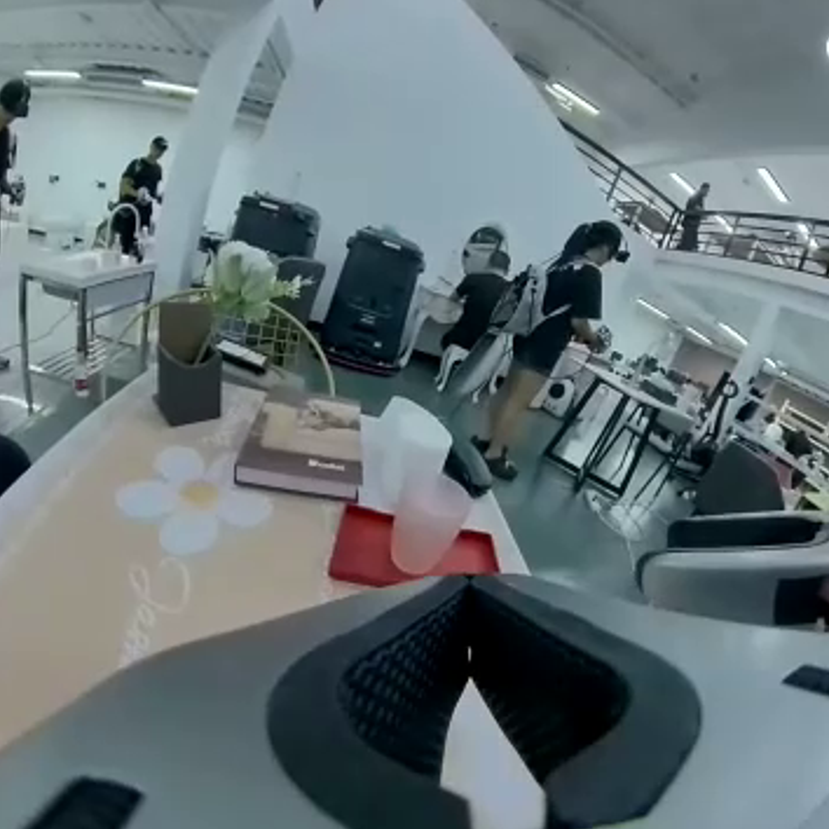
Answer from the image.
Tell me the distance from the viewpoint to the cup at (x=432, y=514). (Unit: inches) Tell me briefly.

The depth is 13.9 in.

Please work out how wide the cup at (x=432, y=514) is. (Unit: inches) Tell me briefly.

2.7 in, roughly.

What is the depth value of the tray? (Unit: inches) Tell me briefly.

It's roughly 14.2 in from the lens.

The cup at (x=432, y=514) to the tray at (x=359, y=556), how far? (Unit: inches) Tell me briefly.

Around 3.8 in.

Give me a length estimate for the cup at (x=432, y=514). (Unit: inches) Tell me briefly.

That's around 4.3 in.

